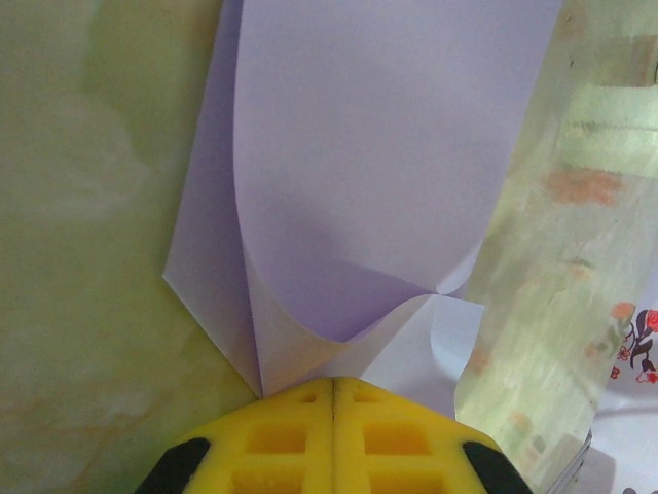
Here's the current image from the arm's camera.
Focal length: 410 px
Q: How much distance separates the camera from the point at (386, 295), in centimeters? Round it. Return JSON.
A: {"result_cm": 10}
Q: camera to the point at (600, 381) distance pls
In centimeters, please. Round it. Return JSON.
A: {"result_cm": 49}
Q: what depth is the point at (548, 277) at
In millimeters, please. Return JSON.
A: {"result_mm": 198}
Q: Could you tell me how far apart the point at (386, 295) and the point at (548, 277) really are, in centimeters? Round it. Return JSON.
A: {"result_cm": 14}
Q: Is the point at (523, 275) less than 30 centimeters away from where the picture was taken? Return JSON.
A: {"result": true}
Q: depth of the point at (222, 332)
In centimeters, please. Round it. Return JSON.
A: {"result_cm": 7}
